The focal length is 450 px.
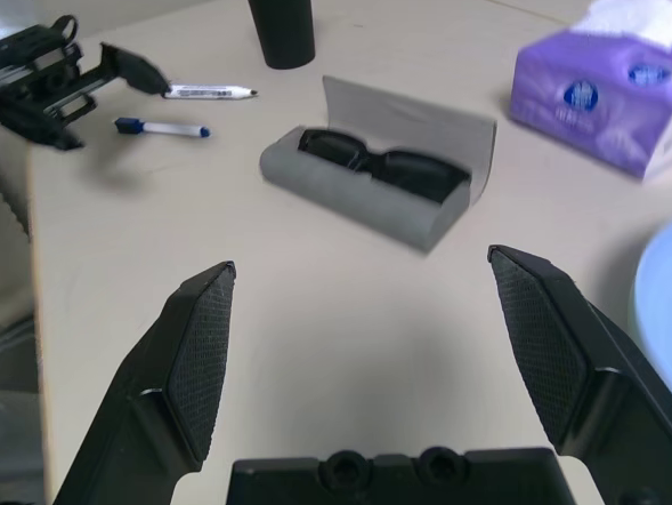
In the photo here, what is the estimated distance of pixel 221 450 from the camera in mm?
223

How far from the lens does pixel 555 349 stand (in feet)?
0.29

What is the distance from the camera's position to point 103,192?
0.39 m

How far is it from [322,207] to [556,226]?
0.16 metres

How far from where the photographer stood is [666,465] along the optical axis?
66mm

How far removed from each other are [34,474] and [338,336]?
31.6 centimetres

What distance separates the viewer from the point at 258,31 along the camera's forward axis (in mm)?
496

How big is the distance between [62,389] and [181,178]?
195mm

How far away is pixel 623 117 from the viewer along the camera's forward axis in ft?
1.00

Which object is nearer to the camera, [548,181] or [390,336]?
[390,336]

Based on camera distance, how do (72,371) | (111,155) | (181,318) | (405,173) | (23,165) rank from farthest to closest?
(23,165) → (111,155) → (405,173) → (72,371) → (181,318)

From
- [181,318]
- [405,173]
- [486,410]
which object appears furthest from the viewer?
[405,173]

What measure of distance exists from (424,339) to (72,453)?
0.20m

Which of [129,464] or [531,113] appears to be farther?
[531,113]

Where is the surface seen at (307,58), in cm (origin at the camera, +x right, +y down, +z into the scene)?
(-3.3, -22.5, 51.6)

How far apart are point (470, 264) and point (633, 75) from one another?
16.6 cm

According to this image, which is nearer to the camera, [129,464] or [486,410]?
[129,464]

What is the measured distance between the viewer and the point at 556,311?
0.299 ft

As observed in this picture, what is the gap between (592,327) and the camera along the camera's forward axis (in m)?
0.09

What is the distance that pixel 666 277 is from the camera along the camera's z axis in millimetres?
236

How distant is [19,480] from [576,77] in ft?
1.79

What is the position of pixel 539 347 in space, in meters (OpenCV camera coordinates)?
(0.044, 0.021, 0.098)

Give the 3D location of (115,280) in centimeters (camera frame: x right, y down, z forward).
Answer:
(-15.5, 2.0, 31.2)
